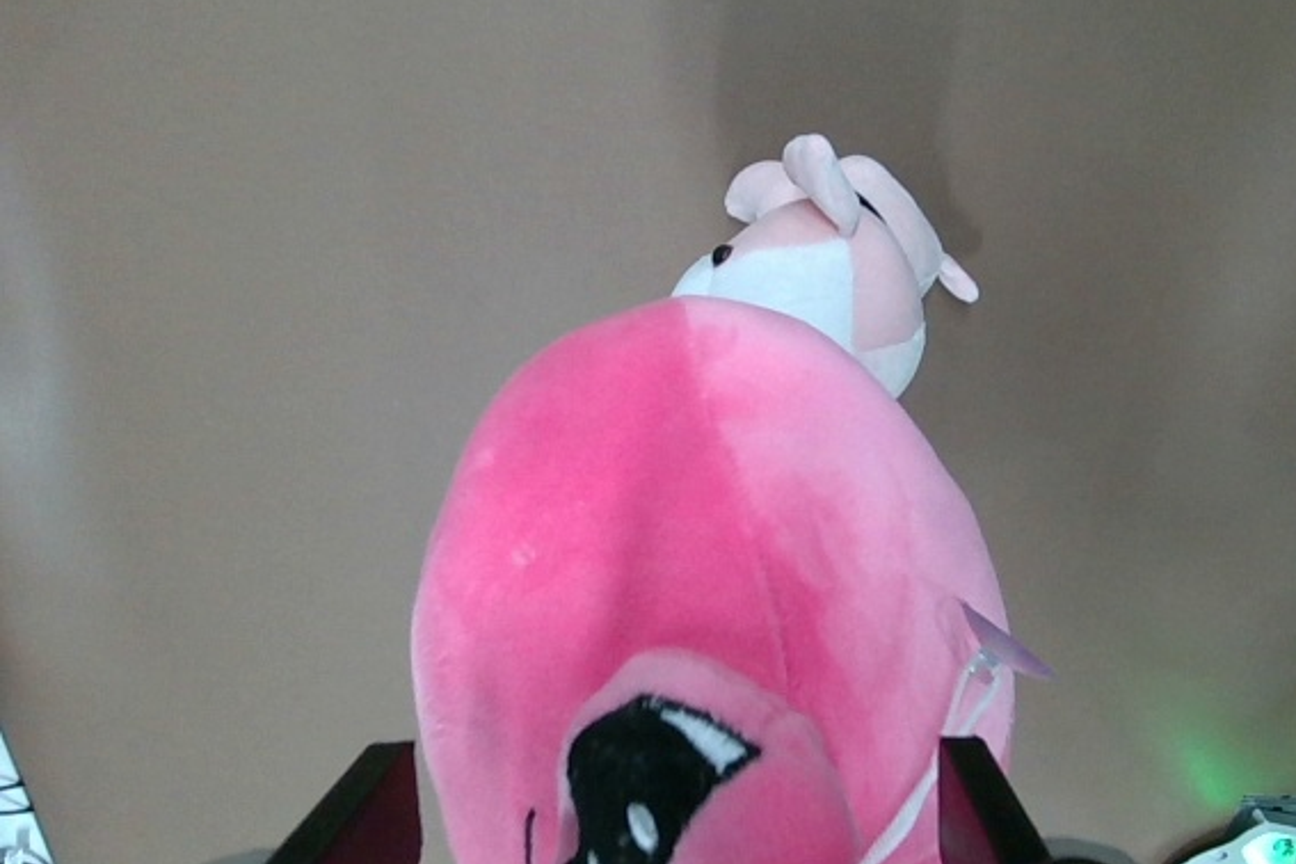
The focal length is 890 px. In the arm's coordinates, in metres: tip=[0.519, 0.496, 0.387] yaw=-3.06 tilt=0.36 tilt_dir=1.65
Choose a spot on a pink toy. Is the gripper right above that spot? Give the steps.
Pink toy: at (709, 627)
Going straight down, the gripper lands at: (709, 226)
Offset right in the image: about 0.006 m
Offset up in the image: about 0.027 m (measured parallel to the ground, though from here the point appears below the landing spot)
Image right, in the arm's axes = (cos(yaw), sin(yaw)) = (cos(-3.06), sin(-3.06)) = (-0.997, -0.082)
Image up, in the arm's axes = (-sin(yaw), cos(yaw)) = (0.082, -0.997)
Move = offset right * image right + offset up * image up = 0.006 * (-0.997, -0.082) + 0.027 * (0.082, -0.997) = (-0.004, -0.027) m
Target = tip + move = (0.519, 0.496) + (-0.004, -0.027) = (0.515, 0.469) m
Length of the move = sqrt((-0.004)^2 + (-0.027)^2) = 0.027 m
Lined up (within 0.02 m)? 0.027 >= 0.02, so no
